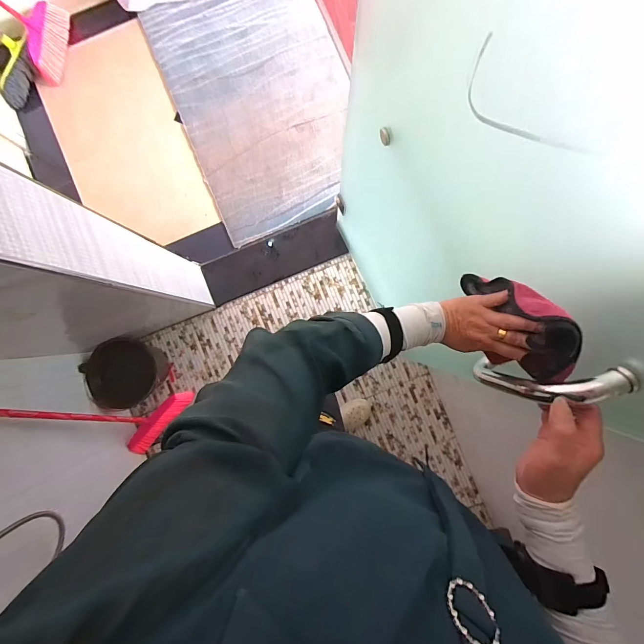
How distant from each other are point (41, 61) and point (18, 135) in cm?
33.1

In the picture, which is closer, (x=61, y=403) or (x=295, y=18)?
(x=61, y=403)

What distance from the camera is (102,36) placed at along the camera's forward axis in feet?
4.621

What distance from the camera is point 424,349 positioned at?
139.9 cm

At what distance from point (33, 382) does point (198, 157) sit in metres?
1.069

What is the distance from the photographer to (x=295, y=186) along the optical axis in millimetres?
1384

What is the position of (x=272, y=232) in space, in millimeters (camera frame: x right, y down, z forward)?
(-213, -389, 1368)

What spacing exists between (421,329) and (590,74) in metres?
0.438

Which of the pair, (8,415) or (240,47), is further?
(240,47)

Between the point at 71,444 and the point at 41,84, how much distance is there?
1566 mm

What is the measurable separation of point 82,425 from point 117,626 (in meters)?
1.198

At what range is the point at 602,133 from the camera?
0.484 metres

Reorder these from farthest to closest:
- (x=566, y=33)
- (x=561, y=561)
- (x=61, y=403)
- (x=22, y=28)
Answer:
(x=22, y=28), (x=61, y=403), (x=566, y=33), (x=561, y=561)

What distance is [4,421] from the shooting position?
0.875 metres

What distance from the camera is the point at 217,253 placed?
1.367 metres

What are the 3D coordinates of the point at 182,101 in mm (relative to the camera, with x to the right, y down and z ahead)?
(-619, -976, 1395)

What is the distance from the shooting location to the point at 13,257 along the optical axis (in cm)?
50.7

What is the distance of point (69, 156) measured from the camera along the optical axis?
4.633ft

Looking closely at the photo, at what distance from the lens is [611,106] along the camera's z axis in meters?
0.463

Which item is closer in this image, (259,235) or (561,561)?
(561,561)

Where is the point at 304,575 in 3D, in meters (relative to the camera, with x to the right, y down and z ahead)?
(-0.010, 0.148, 0.184)

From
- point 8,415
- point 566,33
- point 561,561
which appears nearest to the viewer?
point 561,561

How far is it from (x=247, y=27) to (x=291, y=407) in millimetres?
1810
